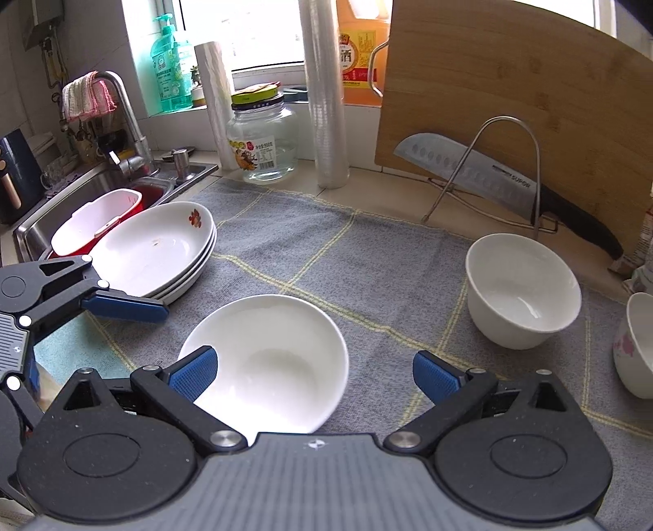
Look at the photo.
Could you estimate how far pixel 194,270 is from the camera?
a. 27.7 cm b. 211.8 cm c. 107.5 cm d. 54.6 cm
a
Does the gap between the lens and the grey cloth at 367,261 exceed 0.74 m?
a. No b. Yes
a
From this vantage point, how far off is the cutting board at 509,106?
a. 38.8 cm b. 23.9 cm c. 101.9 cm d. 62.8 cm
b
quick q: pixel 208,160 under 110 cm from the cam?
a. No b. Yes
b
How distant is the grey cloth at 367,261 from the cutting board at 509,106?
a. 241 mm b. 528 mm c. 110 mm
a
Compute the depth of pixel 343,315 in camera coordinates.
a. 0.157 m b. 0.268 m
b
